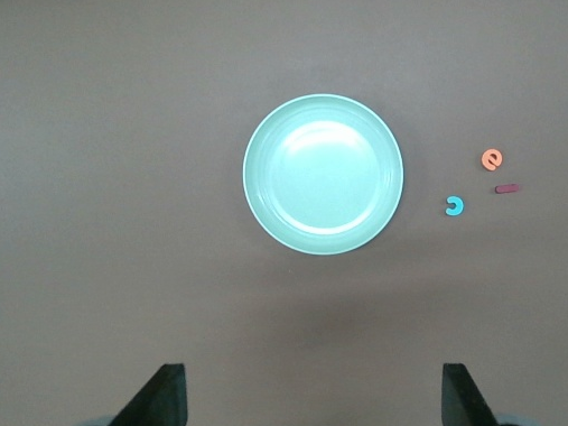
Along the approach direction, how far is the green plate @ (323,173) past the fingertips? Roughly is fine. Write numbers in words. Forty centimetres
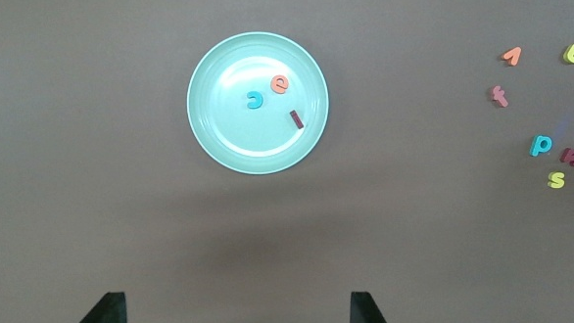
Along the approach direction, how far is the green plate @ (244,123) past the fingertips? Roughly is fine. Write numbers in words. Forty centimetres
